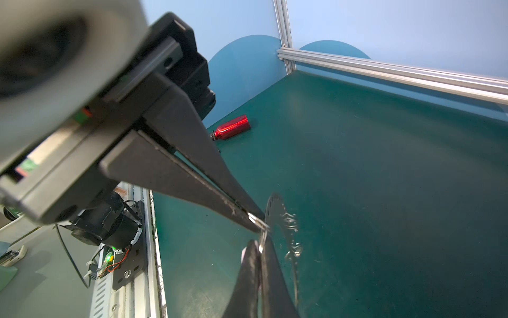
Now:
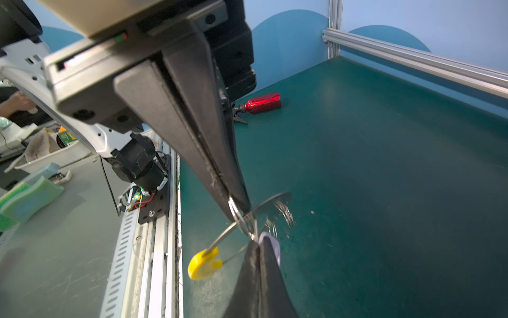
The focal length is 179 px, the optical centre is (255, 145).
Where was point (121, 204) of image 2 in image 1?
[91, 271]
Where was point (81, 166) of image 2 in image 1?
[36, 236]
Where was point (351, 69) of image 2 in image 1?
[309, 81]
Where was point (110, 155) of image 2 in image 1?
[69, 223]
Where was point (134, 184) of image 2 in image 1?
[104, 245]
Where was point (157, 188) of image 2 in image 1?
[131, 243]
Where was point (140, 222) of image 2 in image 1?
[115, 287]
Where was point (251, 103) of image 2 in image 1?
[220, 129]
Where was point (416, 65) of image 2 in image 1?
[361, 71]
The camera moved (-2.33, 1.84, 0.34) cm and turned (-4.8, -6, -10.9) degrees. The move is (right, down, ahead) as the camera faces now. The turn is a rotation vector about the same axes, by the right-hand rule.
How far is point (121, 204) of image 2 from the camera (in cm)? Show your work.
In image 1: (91, 271)
Lens distortion: small, but non-square pixels can throw off triangulation
Depth by eye ≈ 45.2 cm
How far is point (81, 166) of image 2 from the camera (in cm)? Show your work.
In image 1: (36, 236)
Lens distortion: small
With the camera's turn undone = (36, 236) rotated by (4.8, 6, 10.9) degrees = (73, 174)
Disparity in x = 73 − 81 = -8 px, too small to triangulate
Depth by eye ≈ 62.7 cm
